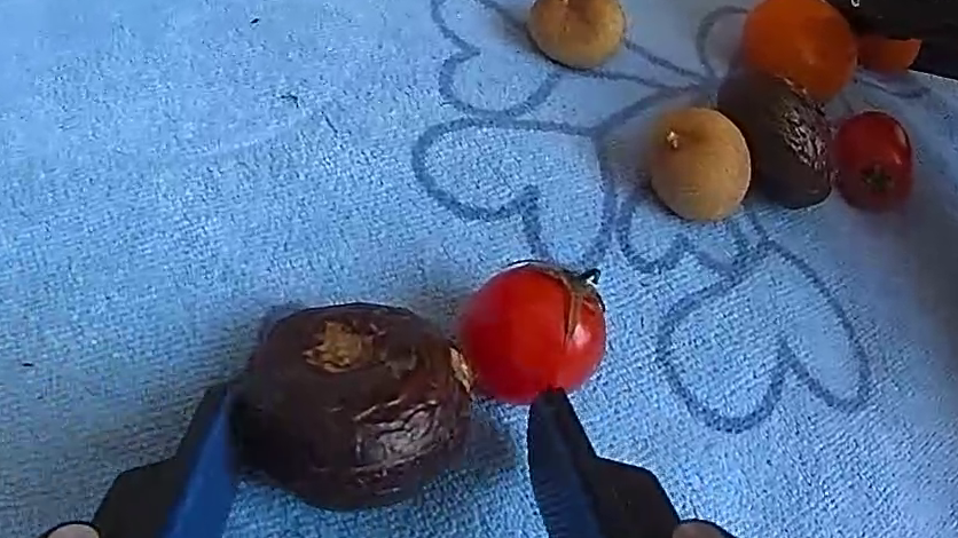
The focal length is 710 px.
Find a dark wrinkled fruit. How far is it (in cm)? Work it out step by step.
Location: (352, 402)
Edges: (234, 406), (470, 406)
Apparent size = 470 - 234 = 236 px
Real size ≈ 3.9 cm
Depth = focal length * real size / apparent size = 710 * 3.9 / 236 = 11.7 cm
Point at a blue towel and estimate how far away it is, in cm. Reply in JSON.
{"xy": [135, 40], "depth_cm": 19.0}
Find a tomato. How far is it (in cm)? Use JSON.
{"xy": [874, 165], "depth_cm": 16.5}
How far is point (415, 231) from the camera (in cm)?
15.9
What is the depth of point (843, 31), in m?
0.187
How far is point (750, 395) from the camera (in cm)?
13.8
